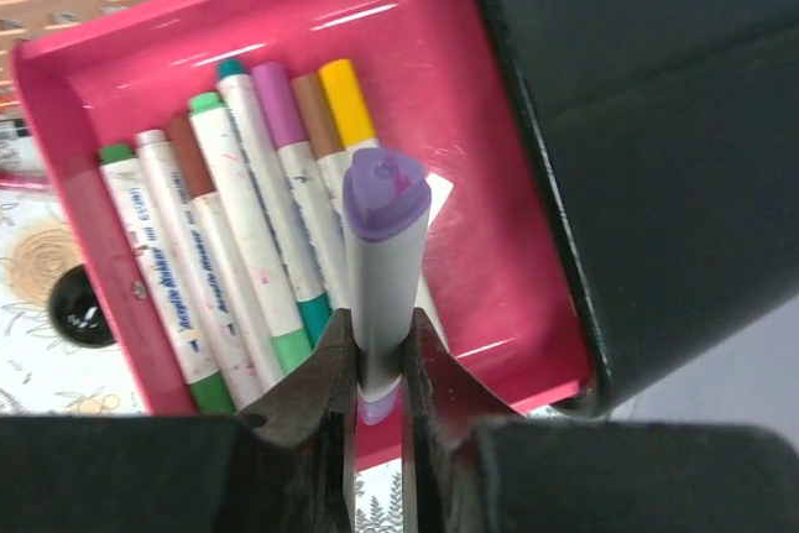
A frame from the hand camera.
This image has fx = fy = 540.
1. State the distance between the gripper fingertips and the tray at pixel [376, 6]. Answer in millimetres.
119 mm
2. Measure the gap from the fingertips to the yellow-capped marker at pixel [346, 104]. Answer in millimetres.
86 mm
3. Could you estimate how far the purple marker at pixel [387, 197] is from the fingertips of the gripper? Answer in millimetres.
84 mm
